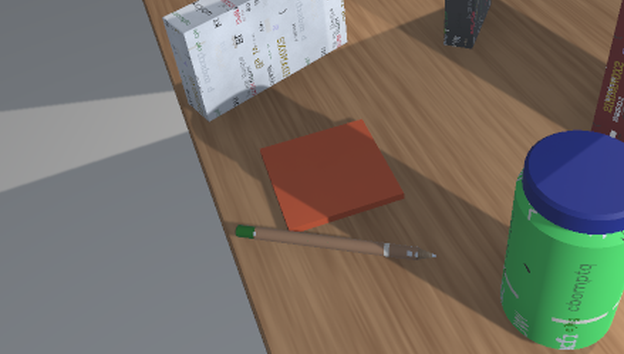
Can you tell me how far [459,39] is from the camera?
0.612m

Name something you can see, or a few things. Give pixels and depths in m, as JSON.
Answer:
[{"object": "tile", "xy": [329, 175], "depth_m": 0.516}, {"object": "jar", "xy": [573, 236], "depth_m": 0.329}, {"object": "box", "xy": [257, 30], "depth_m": 0.562}]

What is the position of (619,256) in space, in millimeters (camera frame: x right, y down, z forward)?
(156, 40, 335)

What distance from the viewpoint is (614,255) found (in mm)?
333

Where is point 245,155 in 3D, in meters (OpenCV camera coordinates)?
(-0.055, -0.018, 0.551)

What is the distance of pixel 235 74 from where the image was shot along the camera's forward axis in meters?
0.573

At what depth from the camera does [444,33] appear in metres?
0.615

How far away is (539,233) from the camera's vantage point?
13.39 inches

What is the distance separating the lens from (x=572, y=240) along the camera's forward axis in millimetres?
330

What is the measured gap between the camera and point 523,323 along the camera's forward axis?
0.402 metres

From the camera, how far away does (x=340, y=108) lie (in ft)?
1.897
